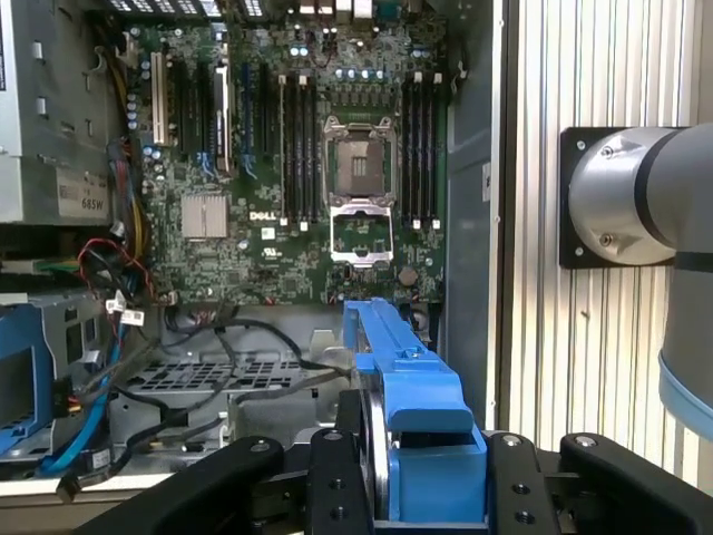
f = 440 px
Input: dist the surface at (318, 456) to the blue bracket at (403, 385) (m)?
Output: 0.029 meters
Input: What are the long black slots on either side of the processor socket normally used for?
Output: They hold the computer's memory modules.
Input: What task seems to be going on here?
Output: A robot taking apart or assembling a desktop computer
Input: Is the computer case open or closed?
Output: Open
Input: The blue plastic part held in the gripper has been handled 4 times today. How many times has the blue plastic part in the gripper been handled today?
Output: 4 times
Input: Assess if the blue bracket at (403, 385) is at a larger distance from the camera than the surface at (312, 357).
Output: Nope
